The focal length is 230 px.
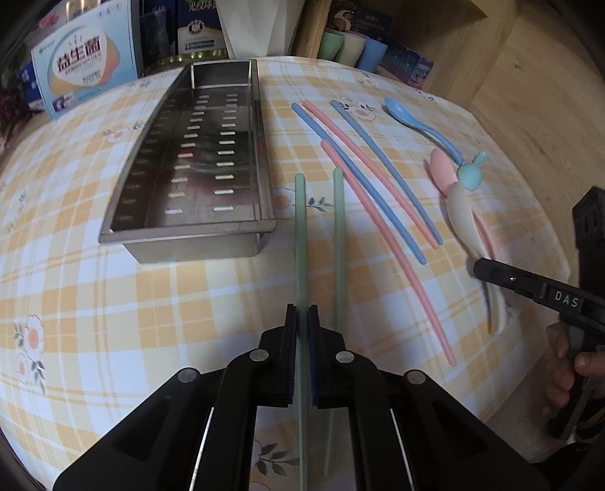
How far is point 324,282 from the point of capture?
144 millimetres

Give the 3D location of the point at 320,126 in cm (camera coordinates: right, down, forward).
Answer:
(2.2, -13.7, 22.9)

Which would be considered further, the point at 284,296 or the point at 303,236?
the point at 303,236

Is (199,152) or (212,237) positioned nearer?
(212,237)

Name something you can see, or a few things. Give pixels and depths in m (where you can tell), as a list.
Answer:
- steel tray (188, 230): 0.100 m
- white flower pot (261, 27)
- checked tablecloth (113, 302): 0.109 m
- wooden wall (529, 94)
- printed box (85, 56)
- green chopstick (300, 234): 0.157 m

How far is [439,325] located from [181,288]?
17.6cm

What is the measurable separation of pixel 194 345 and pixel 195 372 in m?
0.05

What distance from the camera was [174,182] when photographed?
15.9cm

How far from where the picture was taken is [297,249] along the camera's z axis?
5.95 inches

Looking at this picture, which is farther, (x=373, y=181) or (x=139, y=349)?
(x=373, y=181)

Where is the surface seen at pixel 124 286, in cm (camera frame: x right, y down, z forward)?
(-11.2, 2.3, 11.6)

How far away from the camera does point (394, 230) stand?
17.5cm

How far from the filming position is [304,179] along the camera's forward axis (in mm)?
183

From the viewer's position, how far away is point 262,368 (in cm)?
7.1

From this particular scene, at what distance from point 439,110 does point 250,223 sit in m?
0.54

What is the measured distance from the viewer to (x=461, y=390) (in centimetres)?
12.0

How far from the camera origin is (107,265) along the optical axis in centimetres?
11.9

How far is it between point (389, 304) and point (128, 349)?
16.8cm
